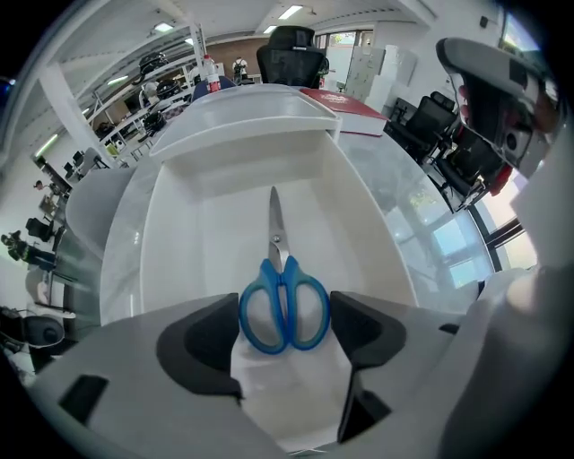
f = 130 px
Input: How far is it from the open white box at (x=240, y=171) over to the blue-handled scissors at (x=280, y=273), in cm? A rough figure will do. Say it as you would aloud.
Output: Twelve centimetres
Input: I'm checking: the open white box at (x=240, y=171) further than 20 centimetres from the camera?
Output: No
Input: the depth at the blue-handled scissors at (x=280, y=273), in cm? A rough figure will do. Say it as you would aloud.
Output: Eleven centimetres
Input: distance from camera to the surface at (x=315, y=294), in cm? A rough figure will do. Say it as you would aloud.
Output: Eleven centimetres
